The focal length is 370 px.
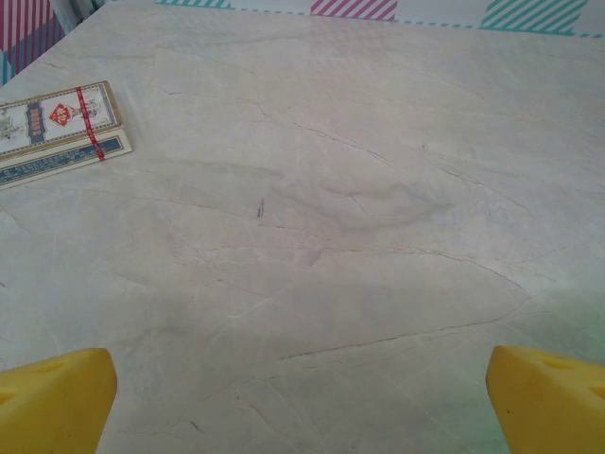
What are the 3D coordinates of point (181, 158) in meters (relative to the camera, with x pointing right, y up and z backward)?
(-0.072, 0.043, -0.229)

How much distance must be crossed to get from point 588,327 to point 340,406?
0.12 meters

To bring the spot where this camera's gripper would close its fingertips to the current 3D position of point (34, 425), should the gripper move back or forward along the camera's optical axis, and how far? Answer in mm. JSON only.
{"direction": "back", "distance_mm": 26}

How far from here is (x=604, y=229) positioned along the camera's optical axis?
196mm

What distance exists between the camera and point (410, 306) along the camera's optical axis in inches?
6.58

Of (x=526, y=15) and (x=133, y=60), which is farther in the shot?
(x=526, y=15)

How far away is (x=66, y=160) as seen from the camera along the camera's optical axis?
8.56 inches

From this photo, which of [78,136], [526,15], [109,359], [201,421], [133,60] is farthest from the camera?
[526,15]

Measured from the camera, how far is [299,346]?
0.15m

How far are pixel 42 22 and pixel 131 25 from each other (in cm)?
10.9

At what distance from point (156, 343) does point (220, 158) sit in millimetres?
118

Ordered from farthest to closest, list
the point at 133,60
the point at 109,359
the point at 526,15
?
the point at 526,15, the point at 133,60, the point at 109,359

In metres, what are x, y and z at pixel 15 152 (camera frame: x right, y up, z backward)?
(-0.157, 0.042, -0.205)

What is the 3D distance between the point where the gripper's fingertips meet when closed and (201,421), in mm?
68

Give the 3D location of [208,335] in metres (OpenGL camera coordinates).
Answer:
(-0.038, -0.046, -0.158)

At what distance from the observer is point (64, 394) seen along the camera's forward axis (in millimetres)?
75

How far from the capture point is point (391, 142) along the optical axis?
24.1 cm

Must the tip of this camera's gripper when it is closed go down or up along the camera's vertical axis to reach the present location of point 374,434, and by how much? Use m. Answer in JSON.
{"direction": "down", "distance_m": 0.040}

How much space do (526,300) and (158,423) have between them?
0.541 feet

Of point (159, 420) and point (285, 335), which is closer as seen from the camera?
point (159, 420)

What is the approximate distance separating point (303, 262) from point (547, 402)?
120 millimetres

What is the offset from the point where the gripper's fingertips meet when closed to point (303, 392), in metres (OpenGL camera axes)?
(0.002, -0.029, -0.051)

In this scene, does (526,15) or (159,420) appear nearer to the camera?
(159,420)

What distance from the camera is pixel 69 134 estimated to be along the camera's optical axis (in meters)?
0.21

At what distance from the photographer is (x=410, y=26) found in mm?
351

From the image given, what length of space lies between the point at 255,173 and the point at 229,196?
2.3 cm

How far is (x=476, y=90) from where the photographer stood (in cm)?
28.2
